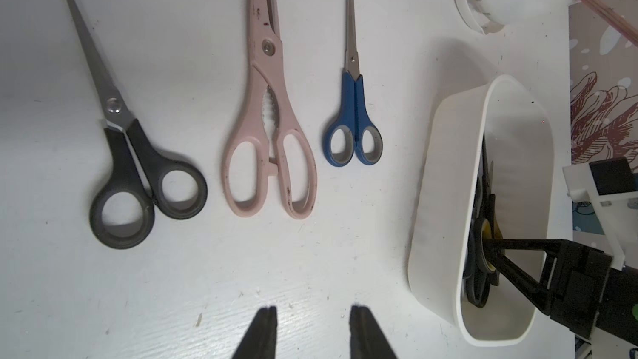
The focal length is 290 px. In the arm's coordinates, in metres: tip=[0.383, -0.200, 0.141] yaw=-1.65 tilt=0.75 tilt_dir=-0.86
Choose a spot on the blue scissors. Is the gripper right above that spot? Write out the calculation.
Blue scissors: pixel (352, 121)
Spot straight below the gripper: (216, 239)
Gap right in the picture ≈ 0.114 m
Gap up in the picture ≈ 0.084 m
Picture right, in the arm's axes = (cos(yaw), sin(yaw)) = (cos(-1.65), sin(-1.65)) = (-0.079, -0.997)
Picture up, in the arm's axes = (-sin(yaw), cos(yaw)) = (0.997, -0.079)
Move = gap right × picture right + gap up × picture up = 0.114 × (-0.079, -0.997) + 0.084 × (0.997, -0.079) = (0.075, -0.120) m
Goal = tip + move = (0.383, -0.200) + (0.075, -0.120) = (0.458, -0.320) m
Distance to move = √(0.075² + (-0.120)²) = 0.142 m
Lined up (within 0.02 m)? 0.142 ≥ 0.02, so no
